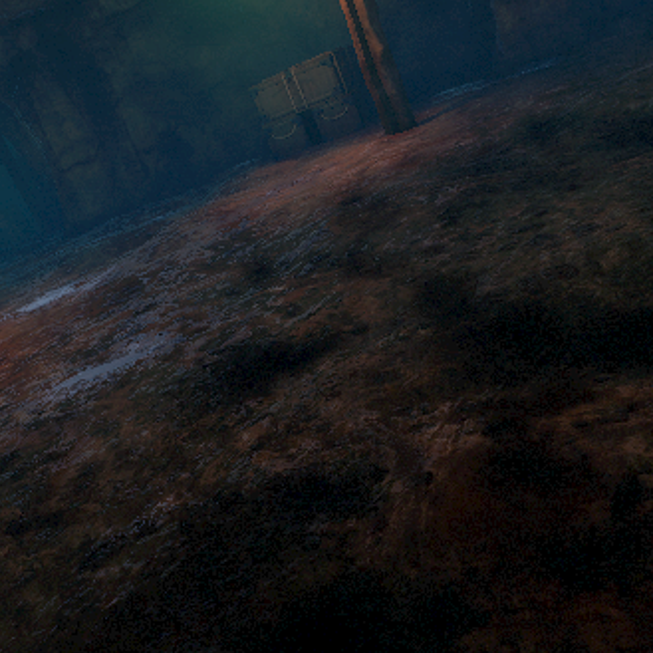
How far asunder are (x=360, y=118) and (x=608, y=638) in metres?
13.2

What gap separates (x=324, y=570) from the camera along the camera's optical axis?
213cm

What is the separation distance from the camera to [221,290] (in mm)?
6027

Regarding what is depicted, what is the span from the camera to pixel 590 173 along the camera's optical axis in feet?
16.3

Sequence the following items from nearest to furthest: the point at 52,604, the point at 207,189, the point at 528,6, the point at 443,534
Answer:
the point at 443,534, the point at 52,604, the point at 528,6, the point at 207,189

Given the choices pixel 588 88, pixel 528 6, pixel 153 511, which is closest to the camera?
pixel 153 511

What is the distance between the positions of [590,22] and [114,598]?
1308 centimetres

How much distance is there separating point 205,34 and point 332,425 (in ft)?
55.5

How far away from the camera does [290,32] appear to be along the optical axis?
17180mm

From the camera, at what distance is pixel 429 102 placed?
43.7ft

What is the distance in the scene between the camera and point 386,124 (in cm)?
1085

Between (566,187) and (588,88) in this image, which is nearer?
(566,187)

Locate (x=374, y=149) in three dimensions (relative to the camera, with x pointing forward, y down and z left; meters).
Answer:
(9.97, -2.82, -0.75)

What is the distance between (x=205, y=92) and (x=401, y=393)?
17.0 metres

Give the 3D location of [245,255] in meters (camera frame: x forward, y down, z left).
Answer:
(7.01, -0.81, 0.91)

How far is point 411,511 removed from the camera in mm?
2167

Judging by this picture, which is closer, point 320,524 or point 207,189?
point 320,524

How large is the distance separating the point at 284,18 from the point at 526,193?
1417 cm

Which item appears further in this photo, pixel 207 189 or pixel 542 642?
pixel 207 189

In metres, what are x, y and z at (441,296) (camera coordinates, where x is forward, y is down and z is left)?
(3.94, -0.19, -0.71)

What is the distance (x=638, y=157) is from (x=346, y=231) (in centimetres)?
251

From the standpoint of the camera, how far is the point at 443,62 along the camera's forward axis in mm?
15404

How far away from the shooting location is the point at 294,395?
135 inches
